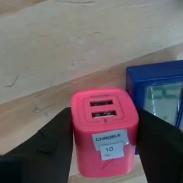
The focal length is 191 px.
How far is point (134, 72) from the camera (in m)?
0.10
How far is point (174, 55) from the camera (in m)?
0.10
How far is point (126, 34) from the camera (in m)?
0.09
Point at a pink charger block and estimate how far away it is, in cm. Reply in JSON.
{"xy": [104, 132], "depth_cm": 8.1}
